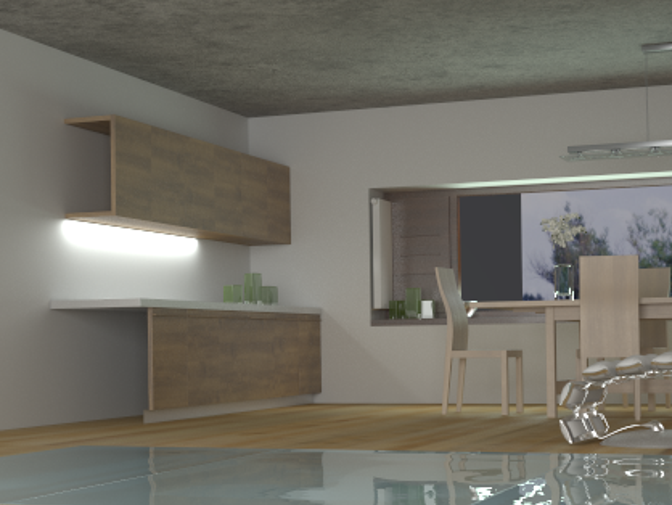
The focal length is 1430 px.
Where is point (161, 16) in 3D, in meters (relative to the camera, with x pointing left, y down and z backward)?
(1.04, -1.39, -8.51)

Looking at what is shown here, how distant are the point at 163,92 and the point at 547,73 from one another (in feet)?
9.37

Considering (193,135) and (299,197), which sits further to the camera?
(299,197)

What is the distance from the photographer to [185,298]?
434 inches

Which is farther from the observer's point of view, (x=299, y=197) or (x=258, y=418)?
(x=299, y=197)

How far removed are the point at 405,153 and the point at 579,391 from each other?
531cm

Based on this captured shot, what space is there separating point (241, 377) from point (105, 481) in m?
5.23

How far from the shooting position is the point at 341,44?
30.8 ft

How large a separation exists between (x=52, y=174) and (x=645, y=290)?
4.35 m

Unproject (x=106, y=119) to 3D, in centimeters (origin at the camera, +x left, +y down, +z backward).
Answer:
(149, -86, -929)

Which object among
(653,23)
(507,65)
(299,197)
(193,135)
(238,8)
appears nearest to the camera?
(238,8)

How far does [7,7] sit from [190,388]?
112 inches

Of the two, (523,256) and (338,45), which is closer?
(338,45)

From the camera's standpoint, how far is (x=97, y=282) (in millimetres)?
9720

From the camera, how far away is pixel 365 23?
346 inches

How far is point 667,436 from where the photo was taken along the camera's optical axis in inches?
260

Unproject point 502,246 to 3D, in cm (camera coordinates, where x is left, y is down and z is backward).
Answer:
(-138, -4, -1194)

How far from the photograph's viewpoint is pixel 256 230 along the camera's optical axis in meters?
11.4

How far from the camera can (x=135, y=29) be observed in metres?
8.83

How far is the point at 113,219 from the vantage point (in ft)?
31.2

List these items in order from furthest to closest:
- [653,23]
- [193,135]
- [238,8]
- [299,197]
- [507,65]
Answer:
1. [299,197]
2. [193,135]
3. [507,65]
4. [653,23]
5. [238,8]

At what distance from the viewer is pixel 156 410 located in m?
9.24

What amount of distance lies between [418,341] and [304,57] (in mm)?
2950
